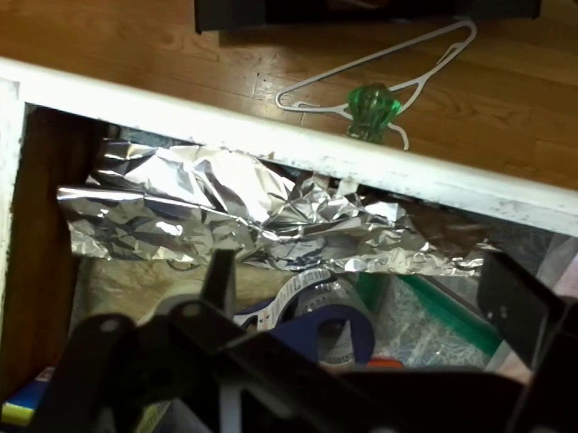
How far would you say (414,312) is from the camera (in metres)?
0.331

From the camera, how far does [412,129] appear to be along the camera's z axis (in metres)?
0.991

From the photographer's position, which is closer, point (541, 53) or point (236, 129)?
point (236, 129)

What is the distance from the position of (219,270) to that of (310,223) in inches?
6.70

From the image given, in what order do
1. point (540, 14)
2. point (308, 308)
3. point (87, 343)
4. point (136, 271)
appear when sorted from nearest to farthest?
point (87, 343) → point (308, 308) → point (136, 271) → point (540, 14)

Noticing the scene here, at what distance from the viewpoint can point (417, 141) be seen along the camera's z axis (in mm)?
993

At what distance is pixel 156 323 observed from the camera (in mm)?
117

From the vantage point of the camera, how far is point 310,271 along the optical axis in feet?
1.031

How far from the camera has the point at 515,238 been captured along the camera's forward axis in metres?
0.316

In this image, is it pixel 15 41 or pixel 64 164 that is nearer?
pixel 64 164

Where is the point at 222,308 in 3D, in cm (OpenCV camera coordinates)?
(-1.8, 2.5, 12.4)

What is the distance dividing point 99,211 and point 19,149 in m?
0.066

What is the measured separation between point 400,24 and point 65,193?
33.27 inches

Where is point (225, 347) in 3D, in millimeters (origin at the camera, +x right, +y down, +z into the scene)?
(-13, 27, 93)

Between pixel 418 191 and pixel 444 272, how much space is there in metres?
0.097

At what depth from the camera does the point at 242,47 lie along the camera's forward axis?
1002 millimetres

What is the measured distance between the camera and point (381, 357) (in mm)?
340

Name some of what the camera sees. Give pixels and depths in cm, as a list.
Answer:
- green knob (372, 110): 26.0 cm
- pulled-out drawer (216, 127): 24.0 cm
